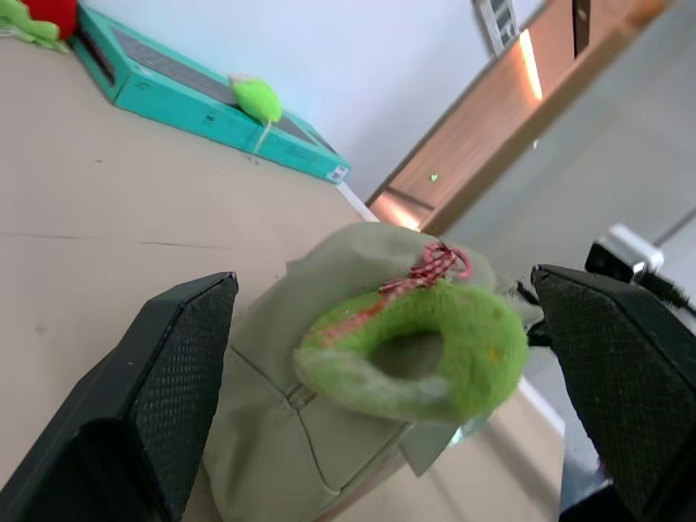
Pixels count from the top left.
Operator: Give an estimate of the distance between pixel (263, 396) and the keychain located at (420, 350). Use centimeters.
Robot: 8 centimeters
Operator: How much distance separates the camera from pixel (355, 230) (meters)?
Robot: 0.20 meters
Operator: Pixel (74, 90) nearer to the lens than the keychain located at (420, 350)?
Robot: No
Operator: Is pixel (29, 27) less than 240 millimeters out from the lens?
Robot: No
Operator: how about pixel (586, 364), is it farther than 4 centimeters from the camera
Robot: Yes
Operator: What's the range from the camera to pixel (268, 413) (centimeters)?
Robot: 19 centimeters
